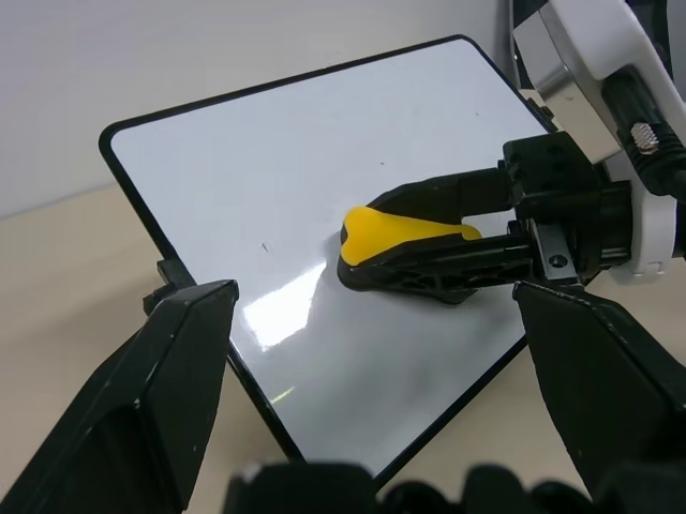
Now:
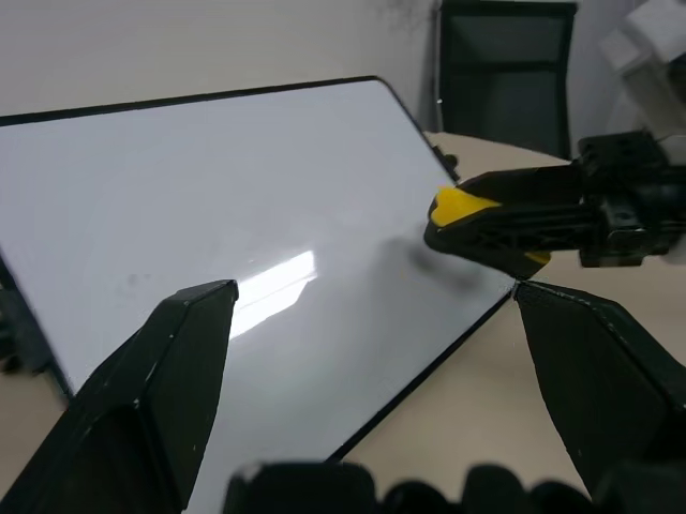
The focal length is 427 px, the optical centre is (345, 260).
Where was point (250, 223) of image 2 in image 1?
[359, 189]
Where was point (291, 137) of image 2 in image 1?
[387, 105]
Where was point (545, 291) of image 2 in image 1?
on the gripper
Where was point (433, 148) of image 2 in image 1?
[527, 101]
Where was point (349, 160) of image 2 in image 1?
[445, 122]
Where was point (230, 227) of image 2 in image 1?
[342, 195]
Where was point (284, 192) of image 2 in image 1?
[387, 158]
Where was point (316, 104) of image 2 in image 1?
[407, 70]
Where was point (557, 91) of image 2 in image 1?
[655, 26]
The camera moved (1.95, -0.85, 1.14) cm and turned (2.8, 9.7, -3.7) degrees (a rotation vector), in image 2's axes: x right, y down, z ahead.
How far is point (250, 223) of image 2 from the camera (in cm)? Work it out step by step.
Same point in image 1: (359, 189)
Lens distortion: small
Without the rotation = (359, 189) rotated by (-2.8, -9.7, 3.7) degrees = (290, 209)
Disparity in x = 290 - 250 = 40 px
Pixels from centre = 290 - 345 = -55 px
Depth = (focal length · move right - pixels from centre · move ahead) / disparity = (427 · 1.95 - (-55) · 1.14) / 40 = (832.65 - (-62.7)) / 40 = 895.35 / 40 = 22.4 cm
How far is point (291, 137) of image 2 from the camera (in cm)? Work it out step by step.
Same point in image 1: (387, 105)
Lens distortion: small
Without the rotation = (387, 105) rotated by (-2.8, -9.7, 3.7) degrees = (324, 129)
Disparity in x = 324 - 291 = 33 px
Pixels from centre = 324 - 345 = -21 px
Depth = (focal length · move right - pixels from centre · move ahead) / disparity = (427 · 1.95 - (-21) · 1.14) / 33 = (832.65 - (-23.94)) / 33 = 856.59 / 33 = 26.0 cm
